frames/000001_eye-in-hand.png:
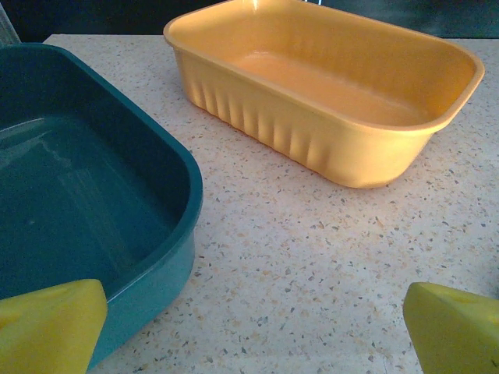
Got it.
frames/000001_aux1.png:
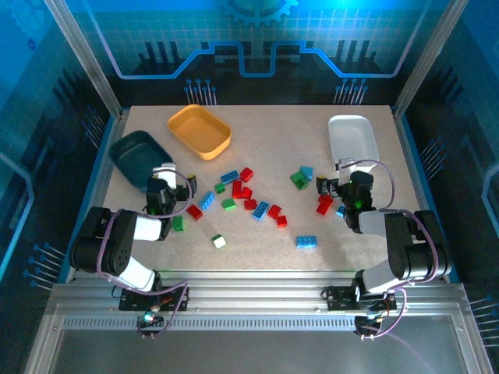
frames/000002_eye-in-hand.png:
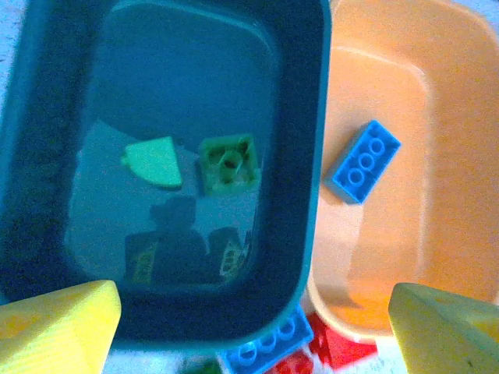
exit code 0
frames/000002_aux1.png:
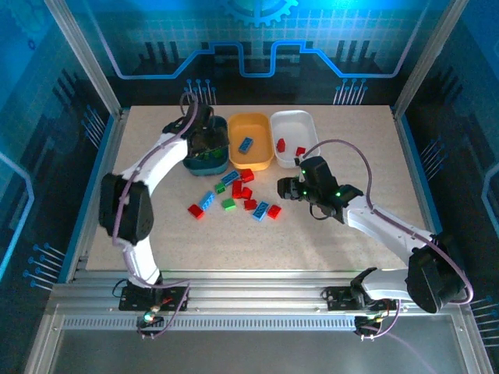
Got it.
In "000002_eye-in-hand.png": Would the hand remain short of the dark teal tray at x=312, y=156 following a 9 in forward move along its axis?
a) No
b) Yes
a) No
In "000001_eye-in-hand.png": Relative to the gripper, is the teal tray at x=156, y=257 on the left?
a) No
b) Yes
b) Yes
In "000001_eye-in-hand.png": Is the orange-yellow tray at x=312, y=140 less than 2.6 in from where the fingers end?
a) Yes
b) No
b) No
